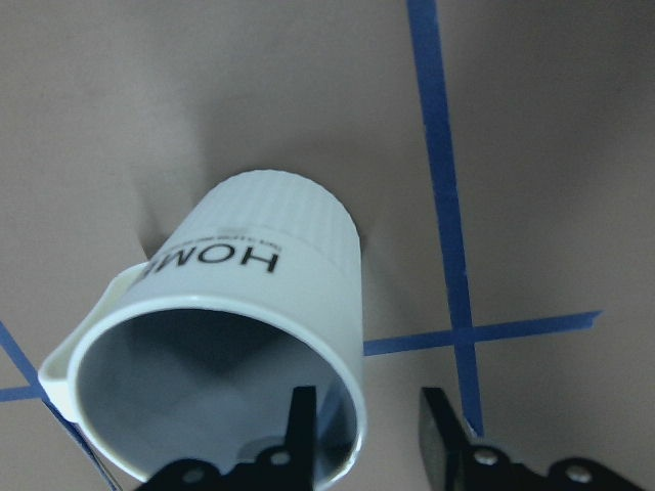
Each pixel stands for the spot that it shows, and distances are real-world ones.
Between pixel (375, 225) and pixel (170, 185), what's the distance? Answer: 0.090 m.
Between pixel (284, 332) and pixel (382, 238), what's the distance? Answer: 0.061 m.
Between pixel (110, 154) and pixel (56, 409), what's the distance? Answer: 0.174 m.
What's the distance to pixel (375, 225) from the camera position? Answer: 0.207 m.
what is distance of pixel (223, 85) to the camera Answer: 0.181 m.
